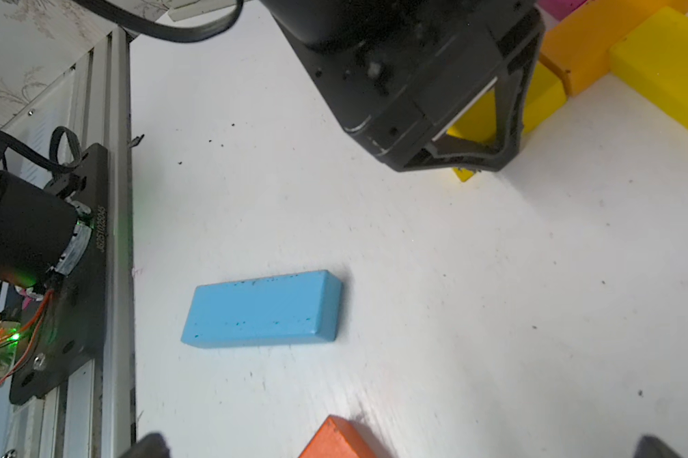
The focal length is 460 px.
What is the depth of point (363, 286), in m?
0.216
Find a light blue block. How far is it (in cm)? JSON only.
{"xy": [287, 308], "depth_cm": 21.3}
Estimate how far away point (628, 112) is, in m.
0.196
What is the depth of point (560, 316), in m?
0.170
